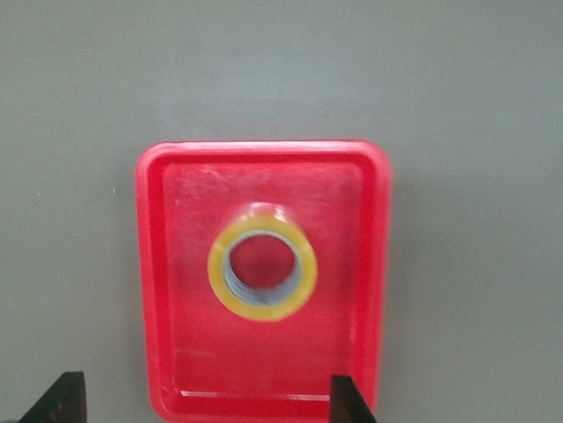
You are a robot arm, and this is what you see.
width check, the tape @ [263, 310] vs 3.3 inches: is it wider
[1] No [2] Yes

2

Find the depth of the tray @ [204, 210].
[1] 27.3 inches [2] 18.5 inches

2

i need the depth for the tape @ [263, 310]
[1] 11.0 inches [2] 17.1 inches

2

